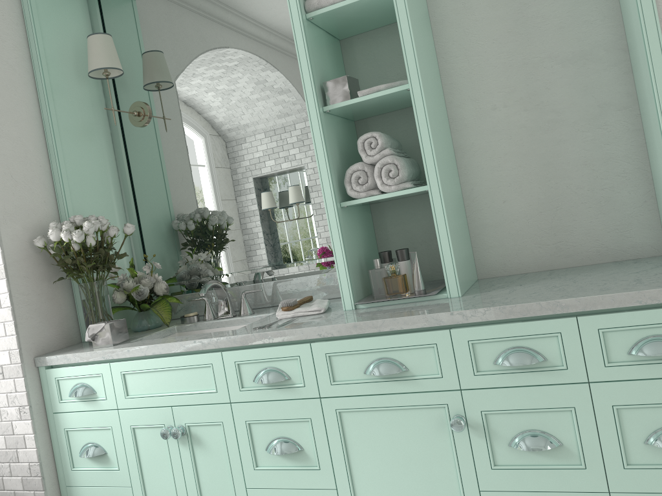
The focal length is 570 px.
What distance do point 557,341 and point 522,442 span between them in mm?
351

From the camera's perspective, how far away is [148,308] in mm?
3029

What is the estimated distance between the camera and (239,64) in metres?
3.03

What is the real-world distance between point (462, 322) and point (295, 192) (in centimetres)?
129

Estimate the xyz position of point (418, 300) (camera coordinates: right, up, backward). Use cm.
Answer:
(35, -31, -230)

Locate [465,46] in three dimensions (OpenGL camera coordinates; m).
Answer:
(0.61, 0.80, -2.59)

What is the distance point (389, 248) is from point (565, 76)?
3.57ft

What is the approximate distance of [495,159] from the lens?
2565mm

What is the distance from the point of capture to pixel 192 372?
2.39 meters

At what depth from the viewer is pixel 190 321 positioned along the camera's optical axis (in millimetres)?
2968

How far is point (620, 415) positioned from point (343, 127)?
62.9 inches

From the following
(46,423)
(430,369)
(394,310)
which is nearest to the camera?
(430,369)

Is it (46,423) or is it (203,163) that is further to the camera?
(203,163)

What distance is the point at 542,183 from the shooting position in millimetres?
2495

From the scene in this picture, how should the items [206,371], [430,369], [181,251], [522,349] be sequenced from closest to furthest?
1. [522,349]
2. [430,369]
3. [206,371]
4. [181,251]

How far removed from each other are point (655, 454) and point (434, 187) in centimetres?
114

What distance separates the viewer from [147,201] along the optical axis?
3.32m

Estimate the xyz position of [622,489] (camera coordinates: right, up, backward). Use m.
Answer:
(0.91, -0.83, -1.79)

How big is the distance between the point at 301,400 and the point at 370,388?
29 cm

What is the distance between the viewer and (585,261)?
8.04 feet

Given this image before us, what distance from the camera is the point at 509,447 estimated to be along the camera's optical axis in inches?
75.4

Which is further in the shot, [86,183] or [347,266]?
[86,183]

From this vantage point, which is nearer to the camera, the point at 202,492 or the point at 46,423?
the point at 202,492
